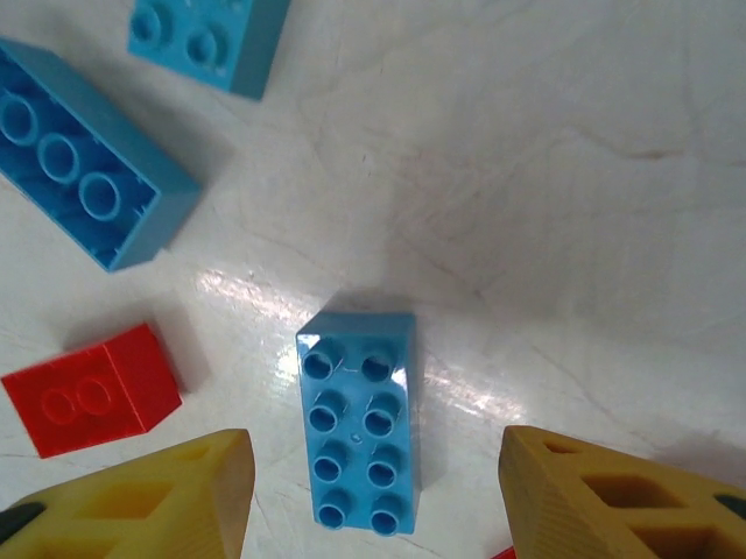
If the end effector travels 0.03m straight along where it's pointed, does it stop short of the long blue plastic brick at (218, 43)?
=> Yes
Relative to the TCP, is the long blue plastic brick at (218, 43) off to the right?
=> No
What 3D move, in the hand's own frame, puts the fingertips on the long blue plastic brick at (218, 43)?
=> 0.038m left / 0.075m up / 0.057m forward
